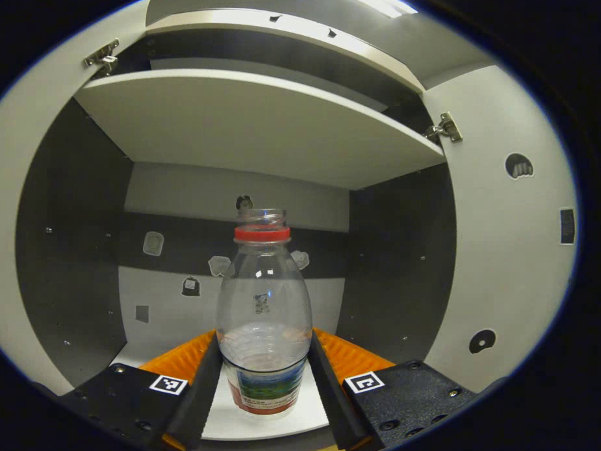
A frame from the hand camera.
> Camera distance of the cabinet near (252, 121) in inches?
8.0 inches, roughly.
> Quick one: depth of the bottle near (263, 316) in inches?
The camera is 3.6 inches from the bottle near (263, 316).
> Quick one: the spot at pixel (282, 238) nearer the lens than the spot at pixel (92, 266)?
yes
> Depth to the spot at pixel (234, 322), please. [inches]
Looks like 3.6 inches.
> Let me know the depth of the spot at pixel (241, 234). [inches]
Depth: 4.0 inches.
